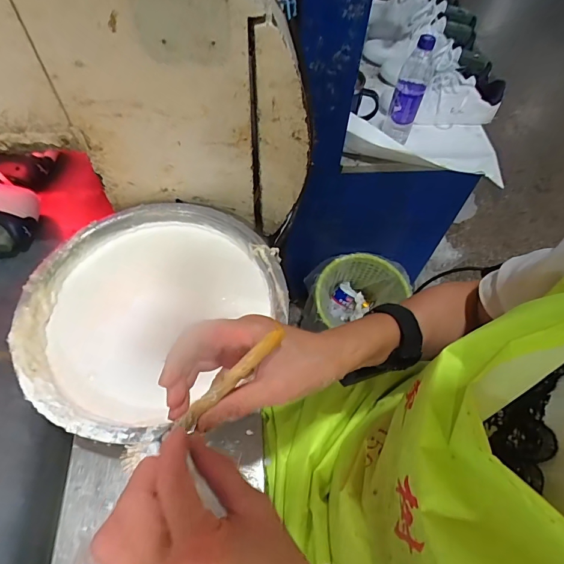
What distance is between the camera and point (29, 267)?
0.661m

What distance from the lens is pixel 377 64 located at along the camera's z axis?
988 millimetres

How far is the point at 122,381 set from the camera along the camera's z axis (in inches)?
18.63

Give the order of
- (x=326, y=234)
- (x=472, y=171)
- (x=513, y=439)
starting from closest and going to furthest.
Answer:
(x=513, y=439) → (x=472, y=171) → (x=326, y=234)

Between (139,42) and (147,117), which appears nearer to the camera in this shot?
(139,42)

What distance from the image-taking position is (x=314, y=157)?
82.6 centimetres

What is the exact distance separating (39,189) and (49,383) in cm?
46.1

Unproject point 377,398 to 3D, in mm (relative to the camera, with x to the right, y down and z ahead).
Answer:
(124, 151, 498)

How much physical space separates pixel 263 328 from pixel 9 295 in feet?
1.796

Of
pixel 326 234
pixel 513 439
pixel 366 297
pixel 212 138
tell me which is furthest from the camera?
pixel 366 297

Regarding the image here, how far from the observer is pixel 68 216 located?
2.516 ft

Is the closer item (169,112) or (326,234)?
(169,112)

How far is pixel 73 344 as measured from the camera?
0.491 metres

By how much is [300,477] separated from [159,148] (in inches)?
18.04

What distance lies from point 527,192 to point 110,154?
162.3 cm

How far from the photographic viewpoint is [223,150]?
0.526 meters

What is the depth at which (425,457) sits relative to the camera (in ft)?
0.761

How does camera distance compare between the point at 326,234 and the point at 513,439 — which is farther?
the point at 326,234

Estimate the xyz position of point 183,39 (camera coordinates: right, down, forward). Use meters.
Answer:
(-0.103, -0.252, 0.402)

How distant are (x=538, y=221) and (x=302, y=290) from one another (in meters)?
1.040

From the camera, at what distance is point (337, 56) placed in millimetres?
642

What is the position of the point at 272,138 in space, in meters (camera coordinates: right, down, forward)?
(-0.012, -0.190, 0.513)

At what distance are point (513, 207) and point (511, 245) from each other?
155mm
